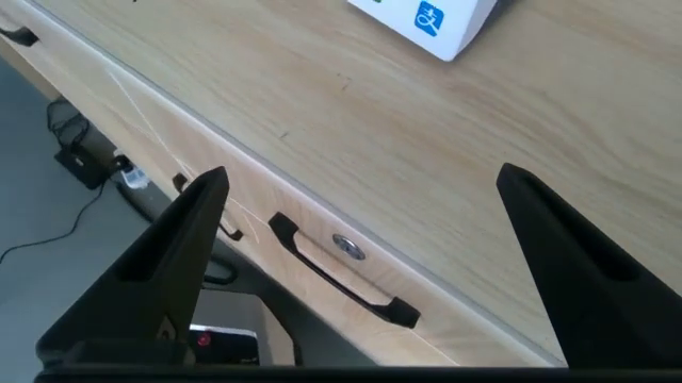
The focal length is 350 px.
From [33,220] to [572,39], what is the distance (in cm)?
140.8

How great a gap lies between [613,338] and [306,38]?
0.226m

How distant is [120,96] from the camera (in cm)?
27.5

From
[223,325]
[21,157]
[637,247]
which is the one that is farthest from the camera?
[21,157]

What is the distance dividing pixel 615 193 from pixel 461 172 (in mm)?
92

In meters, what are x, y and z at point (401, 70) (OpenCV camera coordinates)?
(0.040, -0.079, 0.227)

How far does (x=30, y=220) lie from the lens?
42.38 inches

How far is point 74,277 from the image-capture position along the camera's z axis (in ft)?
3.332

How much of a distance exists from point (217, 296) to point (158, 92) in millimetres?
800

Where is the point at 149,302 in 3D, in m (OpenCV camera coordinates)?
(-0.038, 0.022, 0.069)

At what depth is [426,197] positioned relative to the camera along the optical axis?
0.193m

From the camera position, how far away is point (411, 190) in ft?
0.635

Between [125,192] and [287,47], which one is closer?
[287,47]

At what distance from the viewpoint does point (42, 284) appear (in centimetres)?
100.5

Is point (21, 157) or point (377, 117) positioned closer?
point (377, 117)

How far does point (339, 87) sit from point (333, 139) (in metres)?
0.039

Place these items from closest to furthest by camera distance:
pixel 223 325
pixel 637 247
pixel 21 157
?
pixel 637 247 < pixel 223 325 < pixel 21 157

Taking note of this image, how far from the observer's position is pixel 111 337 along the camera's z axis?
0.062 metres

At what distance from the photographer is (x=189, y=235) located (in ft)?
0.288

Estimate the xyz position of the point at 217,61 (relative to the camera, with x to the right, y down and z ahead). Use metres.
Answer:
(-0.079, -0.084, 0.224)

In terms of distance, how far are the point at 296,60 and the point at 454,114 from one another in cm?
10.7

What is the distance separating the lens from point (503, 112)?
0.219 m

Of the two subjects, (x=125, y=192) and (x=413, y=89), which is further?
(x=125, y=192)
